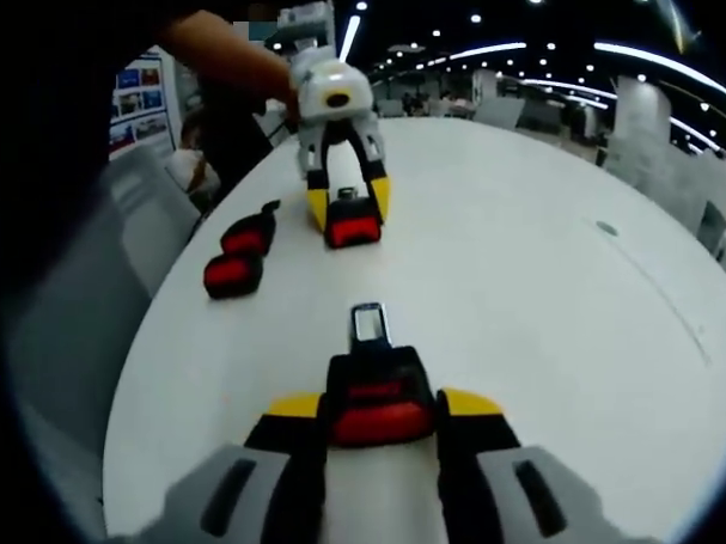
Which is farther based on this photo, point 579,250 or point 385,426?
point 579,250

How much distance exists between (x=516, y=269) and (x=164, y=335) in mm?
322

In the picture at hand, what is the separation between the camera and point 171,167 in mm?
1367

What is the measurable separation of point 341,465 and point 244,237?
0.21 meters

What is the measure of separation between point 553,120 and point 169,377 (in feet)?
20.75

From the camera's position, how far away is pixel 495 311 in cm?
16.1

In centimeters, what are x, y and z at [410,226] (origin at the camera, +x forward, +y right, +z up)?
(26.5, 5.1, 4.9)

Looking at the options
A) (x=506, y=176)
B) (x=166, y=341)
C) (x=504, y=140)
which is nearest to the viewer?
(x=166, y=341)

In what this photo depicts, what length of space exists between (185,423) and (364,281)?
172 mm

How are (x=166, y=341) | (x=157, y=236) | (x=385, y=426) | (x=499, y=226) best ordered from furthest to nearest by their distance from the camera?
(x=157, y=236) → (x=499, y=226) → (x=166, y=341) → (x=385, y=426)

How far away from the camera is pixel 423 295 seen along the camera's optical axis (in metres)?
0.18

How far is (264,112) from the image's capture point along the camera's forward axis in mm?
971

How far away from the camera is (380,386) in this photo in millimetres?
102

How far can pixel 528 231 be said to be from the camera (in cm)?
24.1

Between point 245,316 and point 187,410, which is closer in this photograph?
point 187,410

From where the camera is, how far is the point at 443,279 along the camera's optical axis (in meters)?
0.19

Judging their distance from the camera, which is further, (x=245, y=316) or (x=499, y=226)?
(x=499, y=226)

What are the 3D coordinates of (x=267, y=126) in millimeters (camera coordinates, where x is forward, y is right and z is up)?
(975, -449, 683)

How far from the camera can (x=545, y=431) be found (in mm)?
88

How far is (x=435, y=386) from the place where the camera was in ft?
0.41

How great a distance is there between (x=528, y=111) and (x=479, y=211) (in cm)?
600.5

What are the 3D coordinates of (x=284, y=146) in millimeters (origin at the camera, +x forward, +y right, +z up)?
(917, -328, 521)

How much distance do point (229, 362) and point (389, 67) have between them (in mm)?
6774
